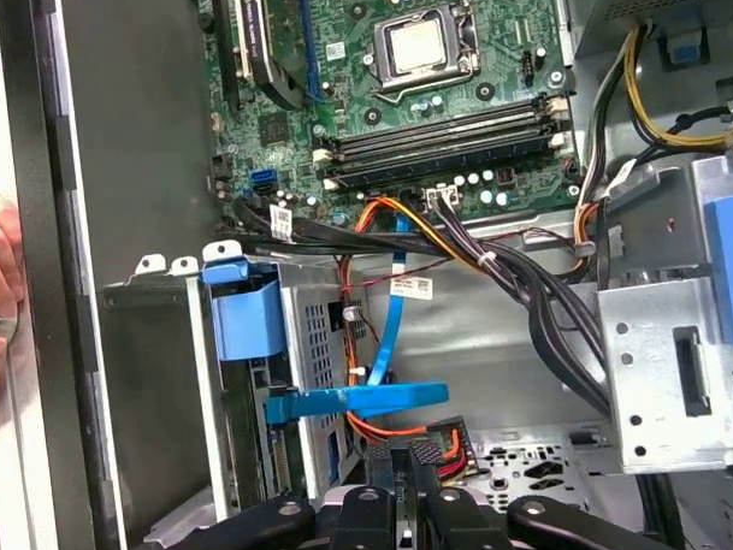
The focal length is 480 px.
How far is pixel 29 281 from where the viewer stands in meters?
0.195

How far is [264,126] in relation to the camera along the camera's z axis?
34.3cm

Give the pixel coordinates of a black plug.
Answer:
(448, 445)

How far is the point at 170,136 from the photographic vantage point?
0.978 feet

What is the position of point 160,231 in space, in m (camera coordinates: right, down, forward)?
(-0.117, -0.025, 0.271)

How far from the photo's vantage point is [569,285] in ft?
0.815

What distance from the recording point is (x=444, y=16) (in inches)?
12.17

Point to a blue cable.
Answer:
(348, 402)

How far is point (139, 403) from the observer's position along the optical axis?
0.784 feet

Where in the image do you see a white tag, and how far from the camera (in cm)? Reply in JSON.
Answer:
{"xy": [412, 287], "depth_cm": 27.6}

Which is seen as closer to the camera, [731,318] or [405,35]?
[731,318]

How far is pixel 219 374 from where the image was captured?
0.655ft

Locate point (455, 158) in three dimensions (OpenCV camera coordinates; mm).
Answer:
(53, -69, 284)

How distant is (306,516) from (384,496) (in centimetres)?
1.9

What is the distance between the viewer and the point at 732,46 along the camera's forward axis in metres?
0.283

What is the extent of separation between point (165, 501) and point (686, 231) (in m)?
0.259

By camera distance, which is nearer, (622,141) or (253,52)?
(253,52)

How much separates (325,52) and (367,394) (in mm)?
263

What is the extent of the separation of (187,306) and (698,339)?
264mm

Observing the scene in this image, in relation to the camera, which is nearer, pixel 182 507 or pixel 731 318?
pixel 731 318
